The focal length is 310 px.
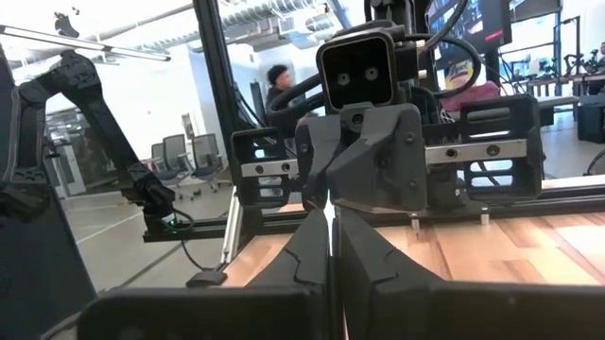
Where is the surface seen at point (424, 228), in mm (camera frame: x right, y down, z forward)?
(208, 95, 509)

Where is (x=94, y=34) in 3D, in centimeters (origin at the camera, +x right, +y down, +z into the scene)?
(-280.7, -186.9, 415.2)

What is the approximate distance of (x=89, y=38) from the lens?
13.606 ft

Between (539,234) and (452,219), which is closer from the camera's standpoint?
(539,234)

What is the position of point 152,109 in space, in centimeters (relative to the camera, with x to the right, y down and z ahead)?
(-228.5, -96.6, 475.3)

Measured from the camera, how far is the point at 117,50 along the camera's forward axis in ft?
14.36

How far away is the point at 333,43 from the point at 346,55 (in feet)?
0.04

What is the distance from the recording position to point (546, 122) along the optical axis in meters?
0.76

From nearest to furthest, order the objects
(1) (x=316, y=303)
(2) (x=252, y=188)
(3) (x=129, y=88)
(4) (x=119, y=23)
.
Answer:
(1) (x=316, y=303), (2) (x=252, y=188), (4) (x=119, y=23), (3) (x=129, y=88)

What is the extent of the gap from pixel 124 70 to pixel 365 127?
17.762 feet

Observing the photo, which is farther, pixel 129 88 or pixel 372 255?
pixel 129 88

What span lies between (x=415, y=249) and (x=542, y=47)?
5371mm

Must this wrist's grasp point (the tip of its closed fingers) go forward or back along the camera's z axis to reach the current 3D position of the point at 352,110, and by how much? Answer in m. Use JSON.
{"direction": "forward", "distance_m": 0.087}

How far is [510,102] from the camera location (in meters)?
0.17

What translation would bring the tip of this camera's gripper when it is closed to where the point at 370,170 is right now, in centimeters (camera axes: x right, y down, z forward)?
(2.4, -1.9, 4.0)

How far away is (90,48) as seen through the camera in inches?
164.95

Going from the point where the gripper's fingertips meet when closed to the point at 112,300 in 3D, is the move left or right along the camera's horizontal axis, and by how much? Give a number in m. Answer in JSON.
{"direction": "left", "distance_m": 0.032}

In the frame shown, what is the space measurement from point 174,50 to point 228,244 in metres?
4.95

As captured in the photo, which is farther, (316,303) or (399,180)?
(399,180)

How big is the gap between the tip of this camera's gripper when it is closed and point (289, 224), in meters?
0.50

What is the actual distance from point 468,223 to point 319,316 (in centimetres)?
54.0

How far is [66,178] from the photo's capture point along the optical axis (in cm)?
449.9

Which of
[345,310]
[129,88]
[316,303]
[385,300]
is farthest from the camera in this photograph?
[129,88]

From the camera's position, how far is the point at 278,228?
0.61 m

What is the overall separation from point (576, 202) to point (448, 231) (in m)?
0.20

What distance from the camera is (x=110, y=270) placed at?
8.612 ft

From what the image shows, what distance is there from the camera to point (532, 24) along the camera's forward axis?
432.9 cm
